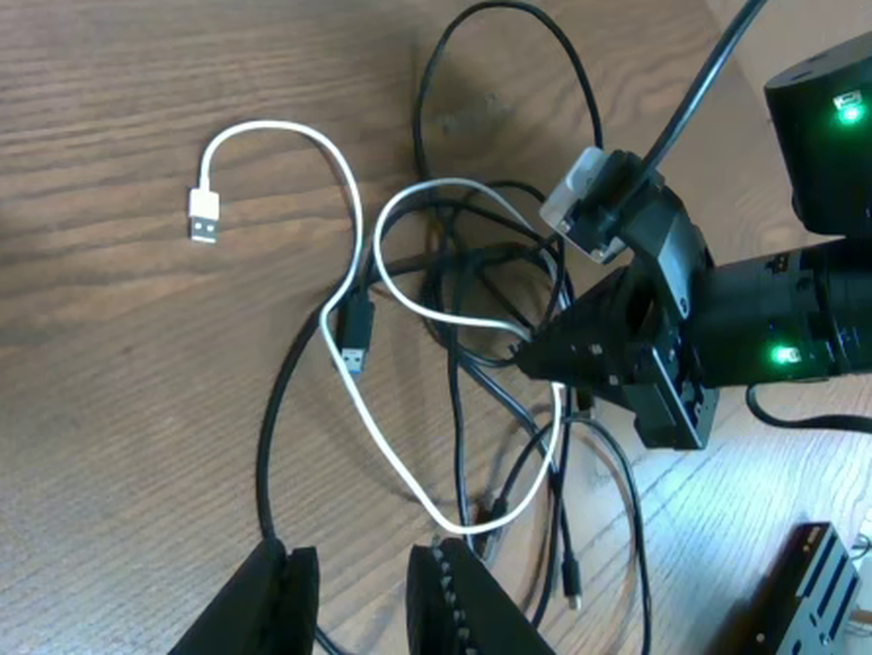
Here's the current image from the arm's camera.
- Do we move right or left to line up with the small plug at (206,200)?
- Easy: left.
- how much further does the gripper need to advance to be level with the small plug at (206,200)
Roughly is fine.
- Approximately 248 millimetres.
